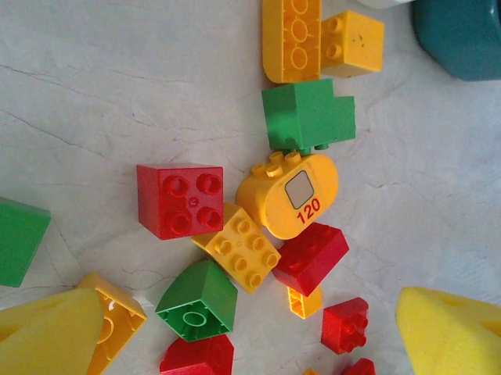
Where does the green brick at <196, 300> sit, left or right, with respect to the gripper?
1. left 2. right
1
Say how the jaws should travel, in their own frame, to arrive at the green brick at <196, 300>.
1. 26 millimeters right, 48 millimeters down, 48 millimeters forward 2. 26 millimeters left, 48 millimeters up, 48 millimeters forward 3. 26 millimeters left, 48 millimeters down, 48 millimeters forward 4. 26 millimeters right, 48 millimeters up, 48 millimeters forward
3
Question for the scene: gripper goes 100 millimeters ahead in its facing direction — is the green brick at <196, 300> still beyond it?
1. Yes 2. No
2
